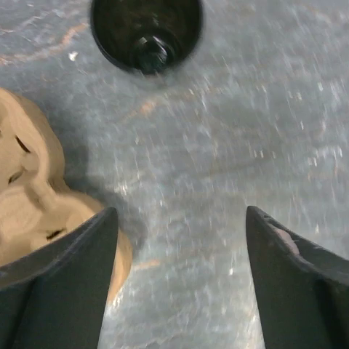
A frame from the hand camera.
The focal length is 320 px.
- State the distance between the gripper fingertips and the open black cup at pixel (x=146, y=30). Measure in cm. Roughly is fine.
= 22
